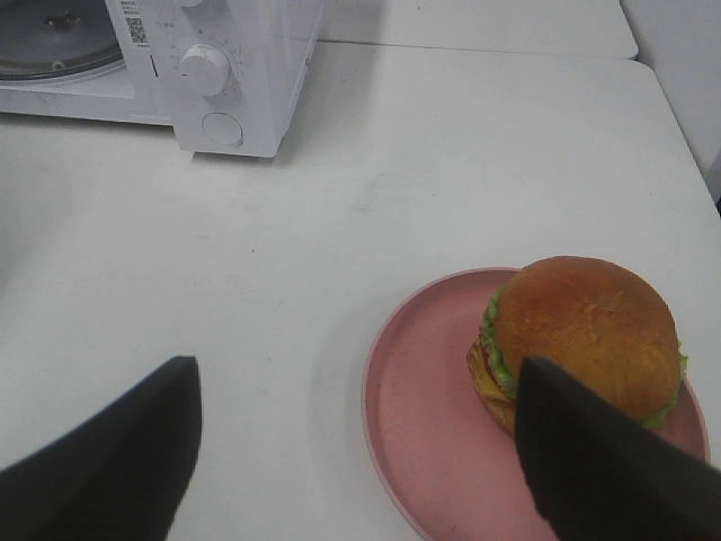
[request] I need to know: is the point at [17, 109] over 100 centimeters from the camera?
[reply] no
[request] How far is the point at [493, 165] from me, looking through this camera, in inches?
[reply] 21.5
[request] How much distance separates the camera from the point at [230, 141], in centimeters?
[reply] 51.6
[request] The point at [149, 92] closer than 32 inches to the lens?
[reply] yes
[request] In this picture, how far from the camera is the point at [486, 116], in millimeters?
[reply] 599
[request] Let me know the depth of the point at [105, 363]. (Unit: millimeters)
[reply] 400
